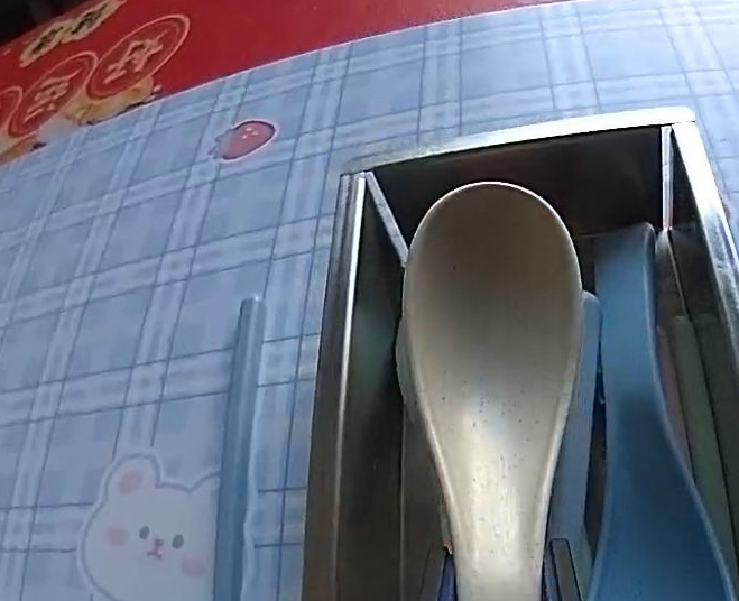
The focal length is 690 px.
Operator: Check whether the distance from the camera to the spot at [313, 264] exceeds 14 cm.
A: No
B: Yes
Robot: B
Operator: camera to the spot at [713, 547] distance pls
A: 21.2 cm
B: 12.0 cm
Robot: B
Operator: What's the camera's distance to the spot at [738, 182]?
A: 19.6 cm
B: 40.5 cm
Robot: A
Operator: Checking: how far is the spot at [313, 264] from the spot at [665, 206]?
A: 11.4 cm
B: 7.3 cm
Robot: A
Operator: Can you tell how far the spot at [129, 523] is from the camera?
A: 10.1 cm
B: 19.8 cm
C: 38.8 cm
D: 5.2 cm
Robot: B
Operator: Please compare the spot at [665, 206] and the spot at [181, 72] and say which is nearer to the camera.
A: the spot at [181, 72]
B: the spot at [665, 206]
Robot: B
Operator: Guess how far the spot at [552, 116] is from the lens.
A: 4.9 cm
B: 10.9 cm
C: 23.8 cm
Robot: C
